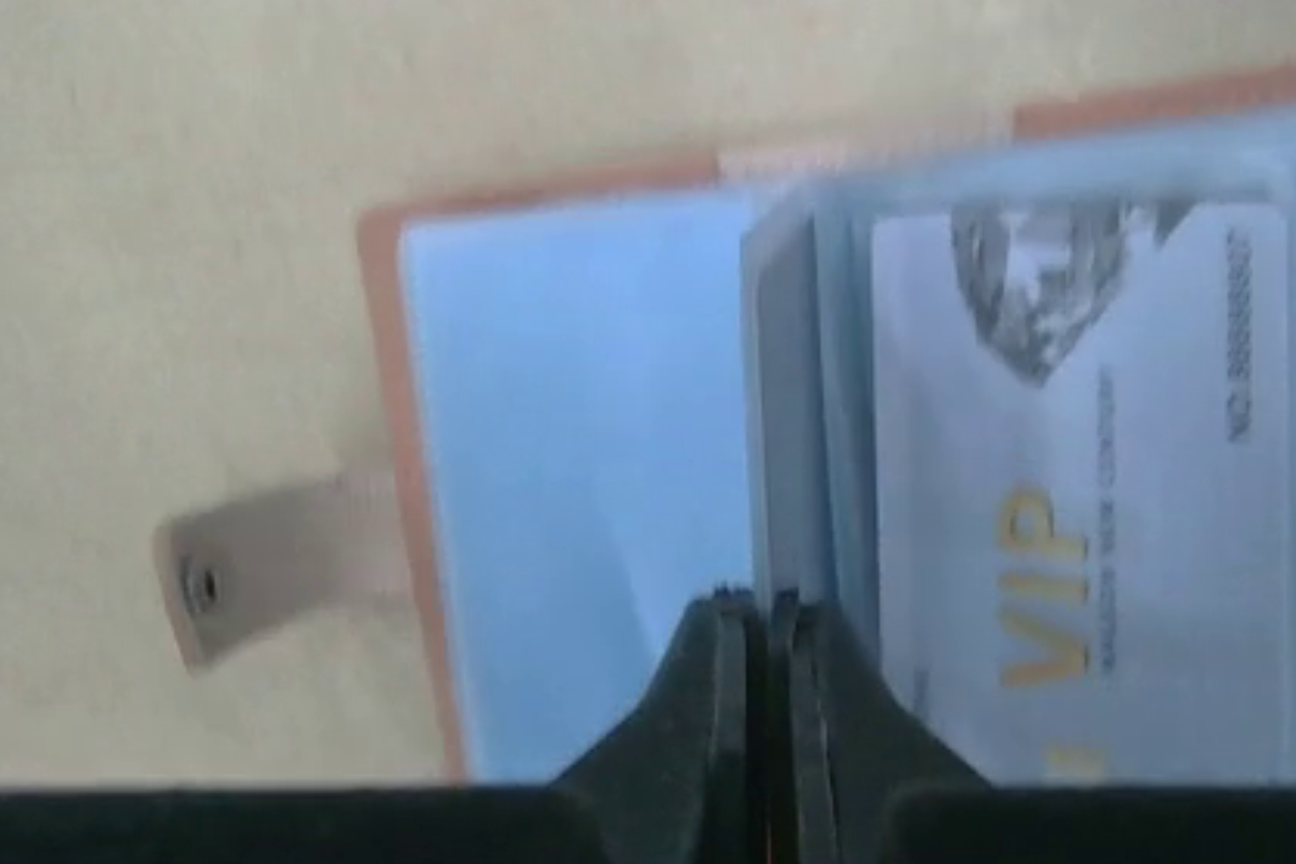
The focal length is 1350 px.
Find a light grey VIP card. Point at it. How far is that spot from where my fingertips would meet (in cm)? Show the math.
Where the fingertips would meet: pixel (774, 572), depth ~ 14.8 cm
Light grey VIP card: pixel (1073, 321), depth ~ 14.2 cm
Forward = object depth - fingertip depth = 14.2 - 14.8 = -0.6 cm
Right of the fingertips ~ 3.1 cm
Down from the fingertips ~ -2.7 cm
Total distance = sqrt(forward**2 + right**2 + down**2) = sqrt((-0.6)**2 + 3.1**2 + (-2.7)**2) = 4.2 cm
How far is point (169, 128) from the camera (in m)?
0.228
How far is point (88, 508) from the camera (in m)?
0.236
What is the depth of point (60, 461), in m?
0.237
